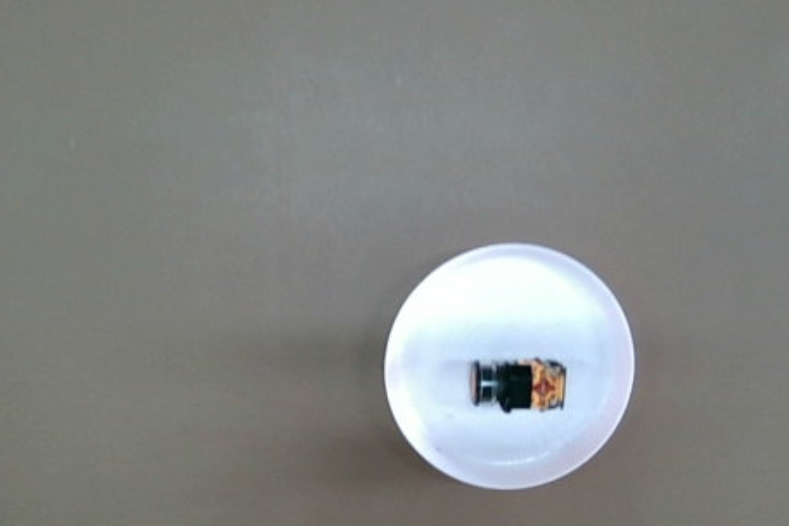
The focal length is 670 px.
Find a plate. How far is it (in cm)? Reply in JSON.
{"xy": [514, 421], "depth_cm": 51.7}
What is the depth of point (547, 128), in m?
0.483
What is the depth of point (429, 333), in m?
0.503
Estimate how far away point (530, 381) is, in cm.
48.3
